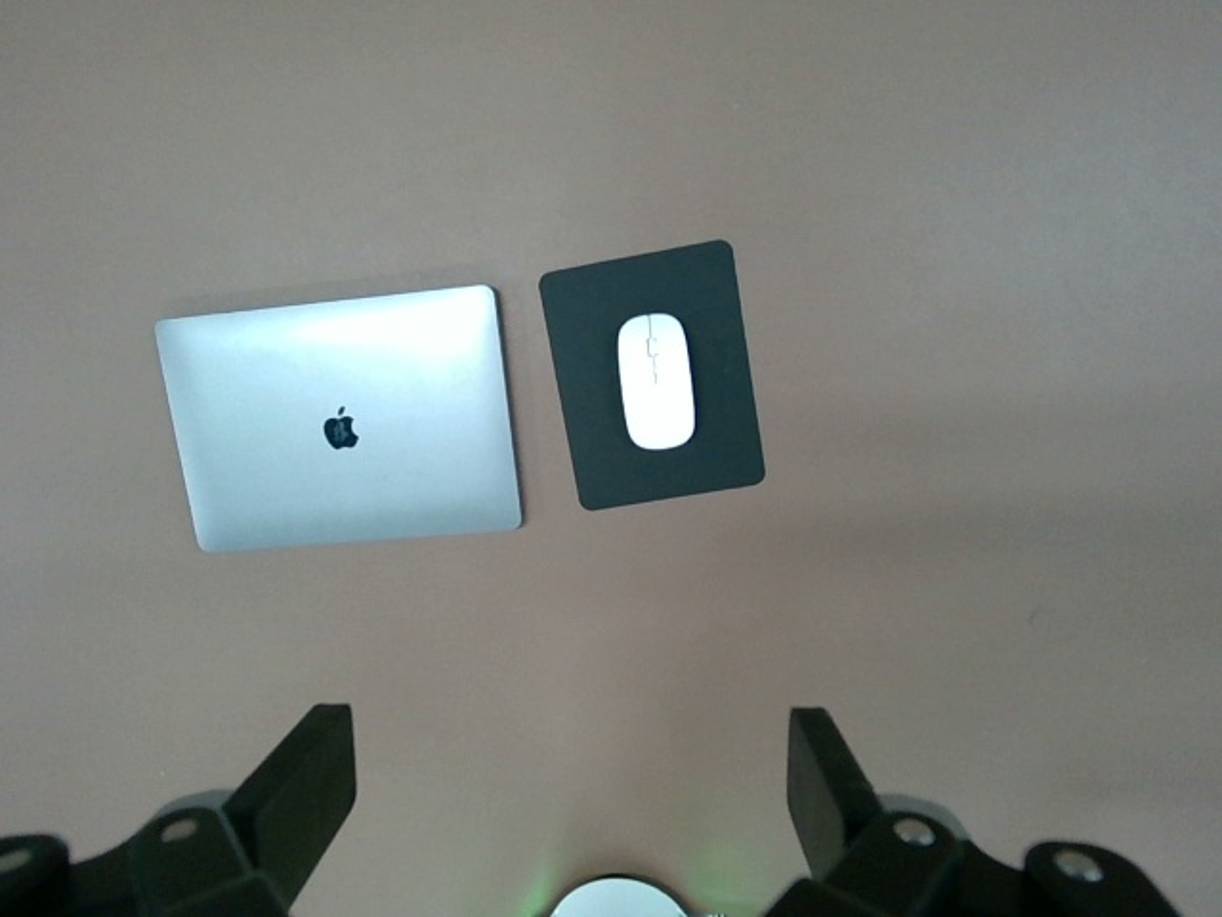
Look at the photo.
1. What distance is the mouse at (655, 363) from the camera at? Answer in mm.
Approximately 617 millimetres.
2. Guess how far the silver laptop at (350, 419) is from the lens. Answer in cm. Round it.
About 65 centimetres from the camera.
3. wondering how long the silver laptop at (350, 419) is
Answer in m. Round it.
About 0.30 metres, I think.
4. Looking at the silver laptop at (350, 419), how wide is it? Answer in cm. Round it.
Around 21 centimetres across.
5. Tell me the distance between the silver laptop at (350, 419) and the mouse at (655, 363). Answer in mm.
About 271 millimetres.
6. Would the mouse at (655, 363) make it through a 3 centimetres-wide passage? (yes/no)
no
